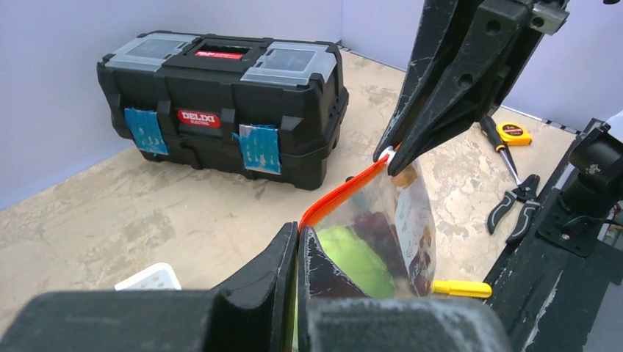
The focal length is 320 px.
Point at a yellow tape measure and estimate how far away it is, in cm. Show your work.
Location: (513, 133)
Opposite edges: (499, 134), (528, 134)
Apparent size = 528 - 499 = 29 px
Actual size ≈ 5.8 cm
Depth = focal length × actual size / apparent size = 320 × 5.8 / 29 = 64.0 cm
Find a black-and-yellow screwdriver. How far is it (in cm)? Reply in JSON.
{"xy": [494, 136], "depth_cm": 65.0}
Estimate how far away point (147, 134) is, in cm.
55.8
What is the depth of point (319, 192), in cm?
58.5
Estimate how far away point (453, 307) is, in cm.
3.2
